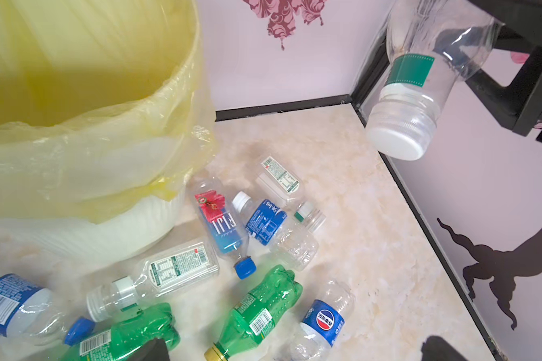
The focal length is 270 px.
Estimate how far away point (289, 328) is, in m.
0.441
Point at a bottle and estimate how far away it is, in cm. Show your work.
Location: (257, 314)
Endpoints: (236, 305), (268, 333)
Apparent size = √((268 − 236)² + (333 − 305)²) = 43 px
True size ≈ 5.8 cm
Distance = focal length × true size / apparent size = 270 × 5.8 / 43 = 36.4 cm
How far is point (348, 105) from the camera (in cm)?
71.6
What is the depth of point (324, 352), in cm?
39.7
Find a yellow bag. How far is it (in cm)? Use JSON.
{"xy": [74, 38], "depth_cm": 33.5}
